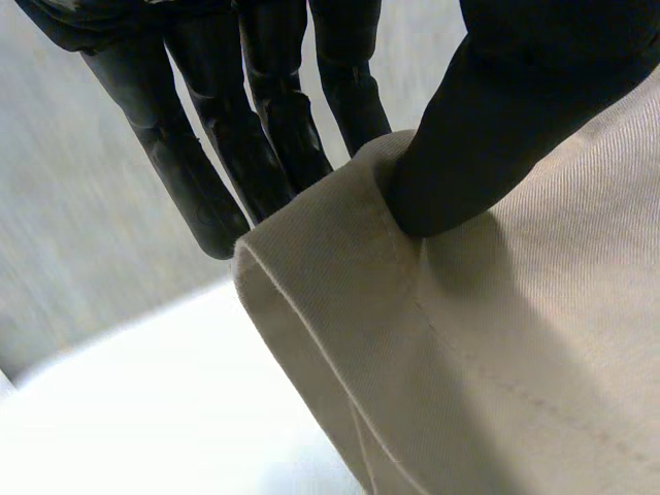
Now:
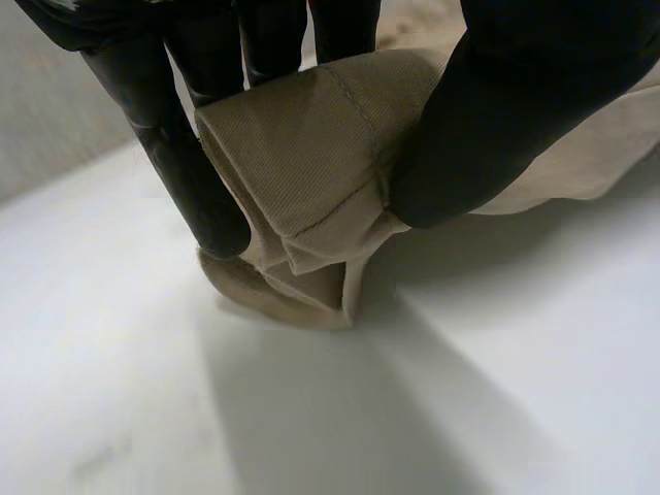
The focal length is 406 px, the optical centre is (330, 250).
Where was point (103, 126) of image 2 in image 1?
[175, 279]
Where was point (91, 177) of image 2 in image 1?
[159, 331]
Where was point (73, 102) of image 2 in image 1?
[153, 260]
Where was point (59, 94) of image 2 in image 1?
[142, 254]
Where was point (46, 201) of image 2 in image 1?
[117, 353]
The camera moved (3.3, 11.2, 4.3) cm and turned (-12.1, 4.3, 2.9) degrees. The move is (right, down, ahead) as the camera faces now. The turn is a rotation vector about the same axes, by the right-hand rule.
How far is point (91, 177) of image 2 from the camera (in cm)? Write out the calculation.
In image 1: (159, 331)
Lens distortion: small
Corrected for the turn = (159, 331) rotated by (12.1, -4.3, -2.9) degrees = (128, 255)
Parallax in y = 255 − 177 = 78 px
Pixels from centre = 255 − 250 = 5 px
Depth = (focal length × move down − pixels from centre × move ahead) ÷ parallax = (406 × 11.2 − 5 × 4.3) ÷ 78 = (4547.2 − 21.5) ÷ 78 = 4525.7 ÷ 78 = 58.0 cm
